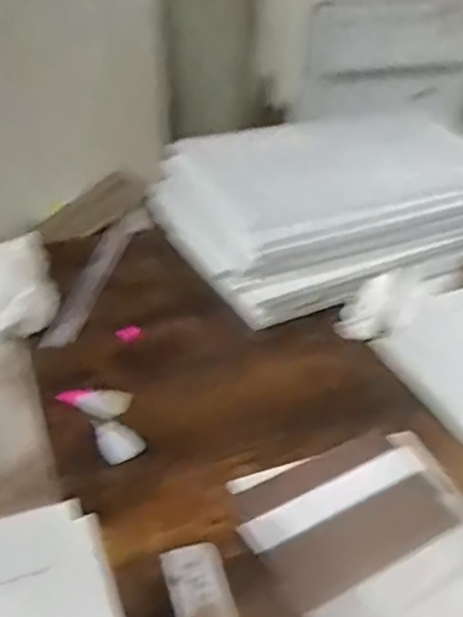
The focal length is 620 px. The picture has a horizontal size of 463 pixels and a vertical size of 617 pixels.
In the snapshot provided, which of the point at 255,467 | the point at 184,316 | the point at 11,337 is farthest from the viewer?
the point at 184,316

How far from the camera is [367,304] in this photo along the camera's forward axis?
1199 mm

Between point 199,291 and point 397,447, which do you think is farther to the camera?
point 199,291

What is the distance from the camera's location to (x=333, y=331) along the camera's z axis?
1.201 m

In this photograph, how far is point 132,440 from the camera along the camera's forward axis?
0.934 meters

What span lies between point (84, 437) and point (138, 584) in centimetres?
28.5

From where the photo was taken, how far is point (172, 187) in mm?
1325

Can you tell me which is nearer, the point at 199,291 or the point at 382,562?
the point at 382,562

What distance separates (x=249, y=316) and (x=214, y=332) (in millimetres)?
82

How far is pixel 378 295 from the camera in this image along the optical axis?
3.917 feet

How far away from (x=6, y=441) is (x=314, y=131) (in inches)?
41.39

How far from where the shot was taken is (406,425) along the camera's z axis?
97.3 cm

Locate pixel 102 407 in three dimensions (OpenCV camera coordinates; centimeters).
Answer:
(-20.9, 16.0, 98.5)

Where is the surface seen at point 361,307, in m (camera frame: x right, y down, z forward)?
(0.249, 0.002, 1.199)

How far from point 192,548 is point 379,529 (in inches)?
10.58

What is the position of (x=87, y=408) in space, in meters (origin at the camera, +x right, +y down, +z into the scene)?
(-0.233, 0.164, 0.986)

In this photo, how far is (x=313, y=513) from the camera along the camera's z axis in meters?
0.825

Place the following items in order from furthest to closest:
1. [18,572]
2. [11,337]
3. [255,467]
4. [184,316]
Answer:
[184,316], [11,337], [255,467], [18,572]

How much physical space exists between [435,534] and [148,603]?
40.3cm

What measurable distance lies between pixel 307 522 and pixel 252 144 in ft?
2.955

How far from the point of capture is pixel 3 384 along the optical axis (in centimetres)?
108.3

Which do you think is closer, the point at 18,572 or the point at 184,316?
the point at 18,572

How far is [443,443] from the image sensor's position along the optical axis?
94.3 cm
